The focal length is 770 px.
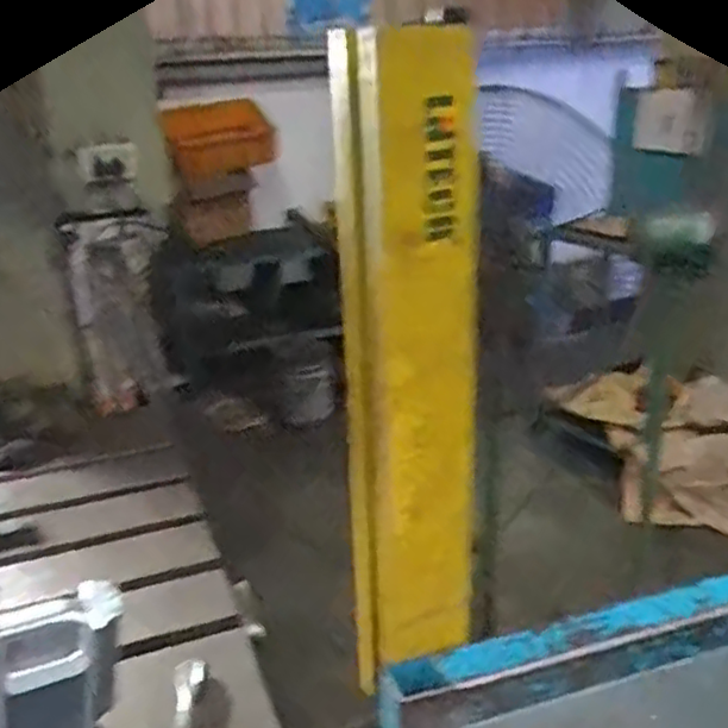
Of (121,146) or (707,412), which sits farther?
(707,412)

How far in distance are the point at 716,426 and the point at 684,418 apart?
0.099 meters

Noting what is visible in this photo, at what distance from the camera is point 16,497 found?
945 mm

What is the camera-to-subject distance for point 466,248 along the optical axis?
0.481 m

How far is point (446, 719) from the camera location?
1.804ft

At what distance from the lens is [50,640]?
594mm

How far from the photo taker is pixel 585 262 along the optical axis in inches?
111.17

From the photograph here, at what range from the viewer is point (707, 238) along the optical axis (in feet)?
5.116

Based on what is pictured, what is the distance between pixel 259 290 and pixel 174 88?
76.7 cm

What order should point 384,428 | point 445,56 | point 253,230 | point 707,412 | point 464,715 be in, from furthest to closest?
1. point 253,230
2. point 707,412
3. point 464,715
4. point 384,428
5. point 445,56

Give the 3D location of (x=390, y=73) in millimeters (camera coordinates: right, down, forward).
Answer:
(14, -157, 416)

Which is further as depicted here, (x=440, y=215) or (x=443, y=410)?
(x=443, y=410)

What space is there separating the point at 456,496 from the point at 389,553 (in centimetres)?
6.1

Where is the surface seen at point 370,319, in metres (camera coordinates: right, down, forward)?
(0.004, -0.028, 0.484)

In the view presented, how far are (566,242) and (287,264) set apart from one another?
103.5cm

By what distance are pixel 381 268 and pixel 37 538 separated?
63.1cm

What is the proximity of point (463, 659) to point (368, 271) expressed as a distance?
290 millimetres

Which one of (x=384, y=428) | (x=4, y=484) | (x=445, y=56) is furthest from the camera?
(x=4, y=484)

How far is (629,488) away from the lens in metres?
2.168

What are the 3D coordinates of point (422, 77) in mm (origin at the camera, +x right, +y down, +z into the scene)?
(33, -159, 429)

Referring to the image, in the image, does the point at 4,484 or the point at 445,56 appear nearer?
the point at 445,56

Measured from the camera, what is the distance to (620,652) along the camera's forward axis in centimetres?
57.9

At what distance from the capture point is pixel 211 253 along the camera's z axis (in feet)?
8.476
